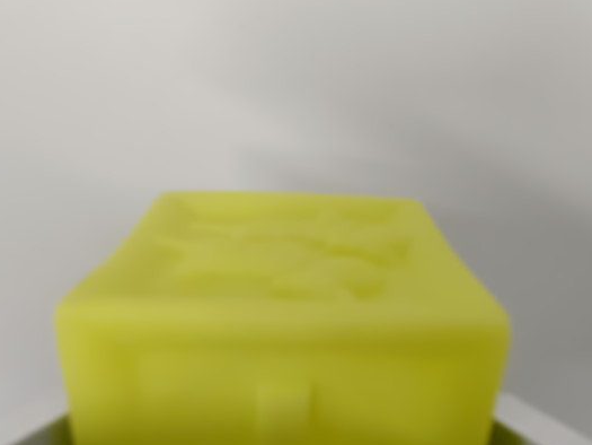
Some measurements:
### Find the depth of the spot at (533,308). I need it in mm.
195

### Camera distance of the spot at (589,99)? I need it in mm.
175

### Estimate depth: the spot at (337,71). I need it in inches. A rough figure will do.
7

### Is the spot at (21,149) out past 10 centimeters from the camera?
Yes.

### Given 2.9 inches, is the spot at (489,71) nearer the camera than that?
No.

